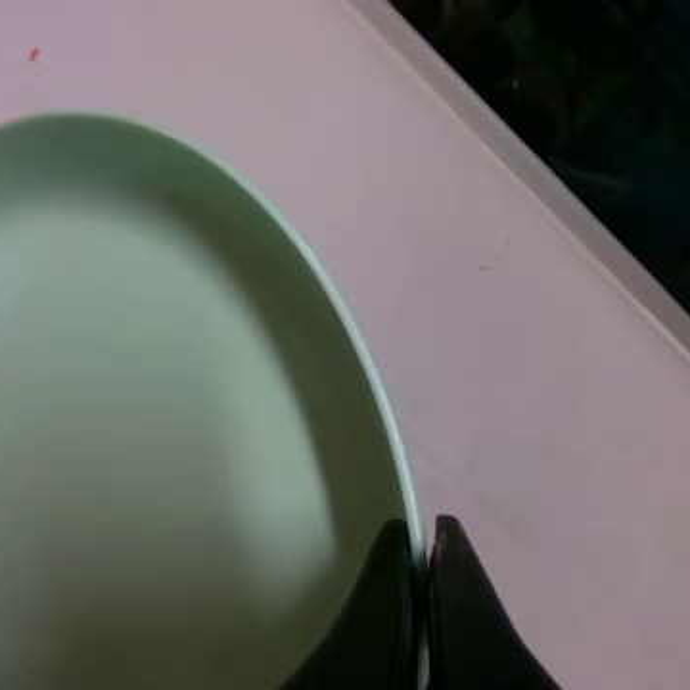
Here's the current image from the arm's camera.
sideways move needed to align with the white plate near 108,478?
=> 6.9 cm to the left
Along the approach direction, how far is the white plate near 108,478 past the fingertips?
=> 4.2 cm
